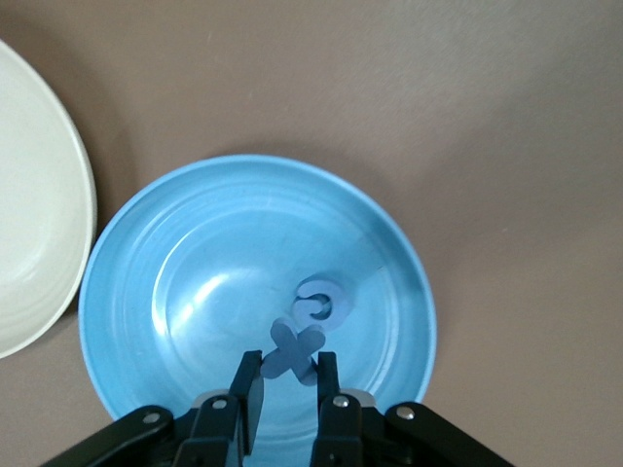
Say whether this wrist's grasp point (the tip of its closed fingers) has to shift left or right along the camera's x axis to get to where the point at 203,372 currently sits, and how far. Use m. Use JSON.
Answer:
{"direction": "left", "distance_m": 0.059}

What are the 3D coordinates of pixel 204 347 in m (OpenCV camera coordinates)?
(-0.068, 0.071, 0.235)

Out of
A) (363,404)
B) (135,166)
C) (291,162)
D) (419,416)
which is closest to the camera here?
(419,416)

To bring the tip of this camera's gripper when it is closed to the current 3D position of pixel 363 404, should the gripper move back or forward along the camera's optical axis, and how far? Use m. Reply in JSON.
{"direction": "back", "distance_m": 0.029}

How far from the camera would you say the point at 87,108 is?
21.9cm

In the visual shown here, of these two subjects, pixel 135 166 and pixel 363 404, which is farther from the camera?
pixel 135 166

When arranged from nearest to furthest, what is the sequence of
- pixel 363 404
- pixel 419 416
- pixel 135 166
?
pixel 419 416
pixel 363 404
pixel 135 166

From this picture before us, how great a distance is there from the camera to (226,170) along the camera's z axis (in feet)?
0.653

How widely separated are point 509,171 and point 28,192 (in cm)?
28.4

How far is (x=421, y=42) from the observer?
203 mm

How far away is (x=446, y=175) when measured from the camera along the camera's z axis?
0.700ft

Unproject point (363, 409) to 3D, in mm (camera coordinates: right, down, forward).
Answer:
(16, 55, 119)

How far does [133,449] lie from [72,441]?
0.218m

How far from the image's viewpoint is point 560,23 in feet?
0.647

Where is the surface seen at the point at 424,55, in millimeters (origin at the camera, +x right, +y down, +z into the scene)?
(61, -98, 204)

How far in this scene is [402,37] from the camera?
20.3 cm

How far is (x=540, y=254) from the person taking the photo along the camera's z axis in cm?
21.7

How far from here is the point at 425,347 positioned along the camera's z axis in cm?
20.3

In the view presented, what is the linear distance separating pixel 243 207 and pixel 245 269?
0.037 metres

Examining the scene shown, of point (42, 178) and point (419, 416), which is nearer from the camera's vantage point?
point (419, 416)

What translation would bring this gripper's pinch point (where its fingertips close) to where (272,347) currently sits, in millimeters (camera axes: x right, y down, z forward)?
(-15, 9, 67)

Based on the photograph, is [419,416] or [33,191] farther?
[33,191]

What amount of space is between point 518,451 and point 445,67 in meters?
0.240

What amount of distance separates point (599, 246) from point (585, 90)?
0.287ft

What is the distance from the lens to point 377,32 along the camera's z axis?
203 millimetres

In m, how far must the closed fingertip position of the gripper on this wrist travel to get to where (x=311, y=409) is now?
0.088

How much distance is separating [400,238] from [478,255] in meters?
0.060
